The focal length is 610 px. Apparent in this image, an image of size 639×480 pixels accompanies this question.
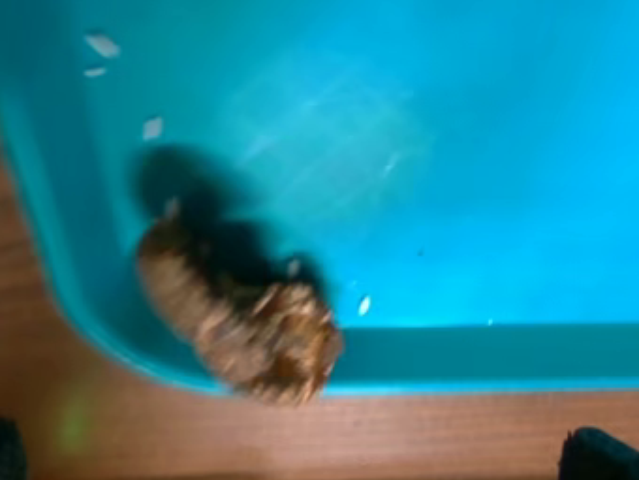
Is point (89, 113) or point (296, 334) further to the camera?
point (296, 334)

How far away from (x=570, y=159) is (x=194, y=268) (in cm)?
9.5

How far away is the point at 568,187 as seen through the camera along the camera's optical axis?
0.510 ft

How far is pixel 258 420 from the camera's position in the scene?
0.23m

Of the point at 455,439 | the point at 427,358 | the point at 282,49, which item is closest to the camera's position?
the point at 282,49

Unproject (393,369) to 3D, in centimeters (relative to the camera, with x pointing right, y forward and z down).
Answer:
(2.2, 18.8, 4.0)

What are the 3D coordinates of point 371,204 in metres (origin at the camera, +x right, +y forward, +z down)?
(0.013, 0.157, -0.009)

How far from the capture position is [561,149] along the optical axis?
5.80 inches

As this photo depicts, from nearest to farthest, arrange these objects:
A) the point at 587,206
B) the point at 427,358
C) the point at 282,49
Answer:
the point at 282,49 → the point at 587,206 → the point at 427,358

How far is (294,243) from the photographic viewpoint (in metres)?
0.17

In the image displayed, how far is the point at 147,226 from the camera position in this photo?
0.16 m

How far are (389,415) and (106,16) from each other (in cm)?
16.9

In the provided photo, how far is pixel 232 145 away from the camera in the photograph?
0.14m

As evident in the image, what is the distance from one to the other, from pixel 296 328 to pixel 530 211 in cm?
6.9

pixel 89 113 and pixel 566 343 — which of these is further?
pixel 566 343

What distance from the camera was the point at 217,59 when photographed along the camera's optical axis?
5.03 inches

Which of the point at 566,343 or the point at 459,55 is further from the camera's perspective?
the point at 566,343

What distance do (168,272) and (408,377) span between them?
83mm

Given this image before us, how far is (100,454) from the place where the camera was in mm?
240

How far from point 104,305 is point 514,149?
112 mm

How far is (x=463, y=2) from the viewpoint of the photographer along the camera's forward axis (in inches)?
4.81

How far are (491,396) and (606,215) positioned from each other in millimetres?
88

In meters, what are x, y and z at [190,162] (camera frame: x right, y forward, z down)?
(-0.031, 0.145, -0.018)
